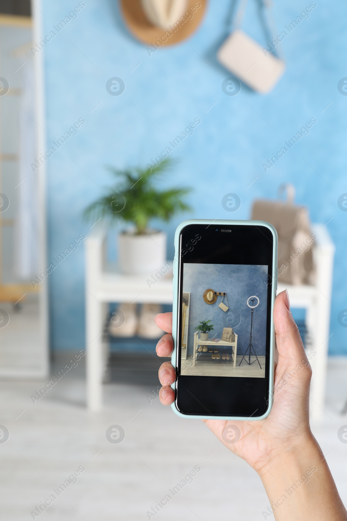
(1) Depth reading at the mint green phone case? Answer in centimeters. Number only.
Solution: 51.9
(2) How far is the mint green phone case at pixel <175, 308> from the smartphone at pixel <224, 319>? Answer in centimeters. Number only.
Solution: 3.8
(3) How far do you reckon the spot at <213, 303> is from the spot at <290, 384>? Answer in centimeters. Number only.
Solution: 8.7
